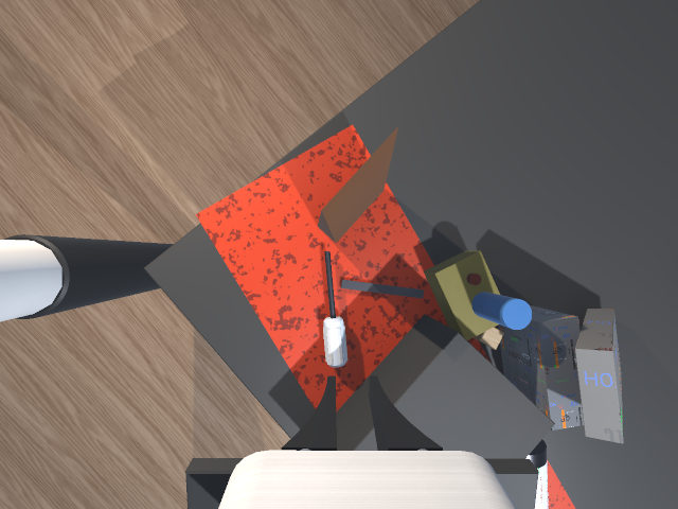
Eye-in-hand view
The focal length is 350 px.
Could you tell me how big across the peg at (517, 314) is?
2.9 cm.

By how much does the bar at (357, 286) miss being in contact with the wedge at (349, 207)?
4.3 cm.

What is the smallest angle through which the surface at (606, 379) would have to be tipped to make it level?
43°.

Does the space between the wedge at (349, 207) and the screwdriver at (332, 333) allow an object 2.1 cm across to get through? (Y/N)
N.

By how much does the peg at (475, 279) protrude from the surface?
0.8 cm.

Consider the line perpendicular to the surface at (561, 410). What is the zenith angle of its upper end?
0°.

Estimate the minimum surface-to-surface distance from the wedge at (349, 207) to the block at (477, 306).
10.1 cm.

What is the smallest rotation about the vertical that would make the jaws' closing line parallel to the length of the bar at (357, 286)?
7°.

